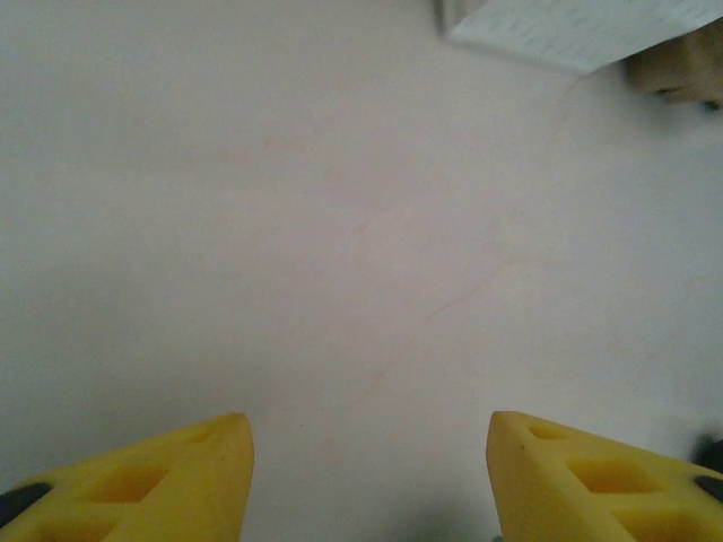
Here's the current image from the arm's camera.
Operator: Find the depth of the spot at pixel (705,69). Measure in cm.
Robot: It's about 22.6 centimetres away.
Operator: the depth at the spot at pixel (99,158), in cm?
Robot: 11.5 centimetres.
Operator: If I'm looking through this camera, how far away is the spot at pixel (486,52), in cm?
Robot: That's 20.1 centimetres.
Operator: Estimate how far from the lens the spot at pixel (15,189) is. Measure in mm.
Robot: Looks like 105 millimetres.
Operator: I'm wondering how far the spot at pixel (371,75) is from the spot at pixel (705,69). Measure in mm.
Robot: I'd say 187 millimetres.
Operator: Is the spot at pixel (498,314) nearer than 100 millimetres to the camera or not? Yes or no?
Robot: no
